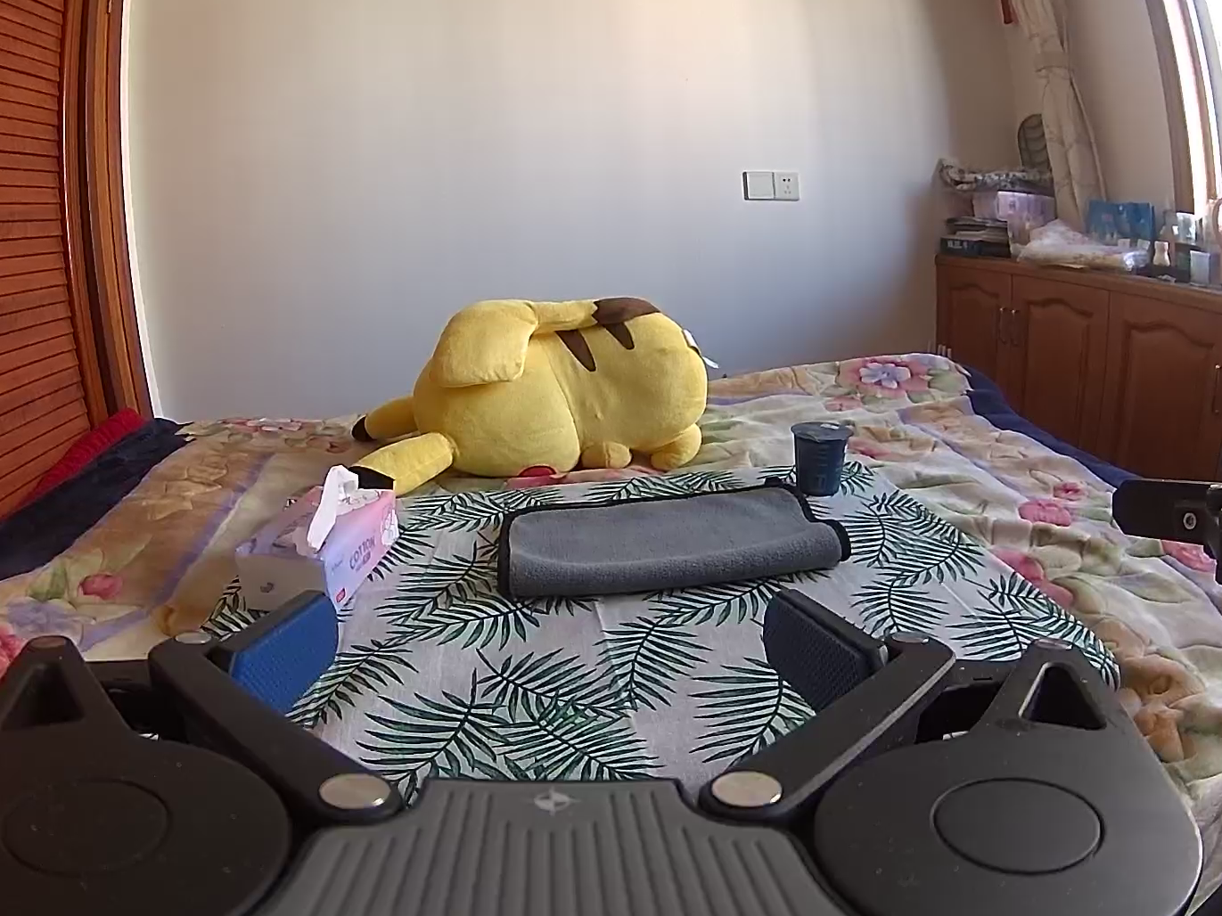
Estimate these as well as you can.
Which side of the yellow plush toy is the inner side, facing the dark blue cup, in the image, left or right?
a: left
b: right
b
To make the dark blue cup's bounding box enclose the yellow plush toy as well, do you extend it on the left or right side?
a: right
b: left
b
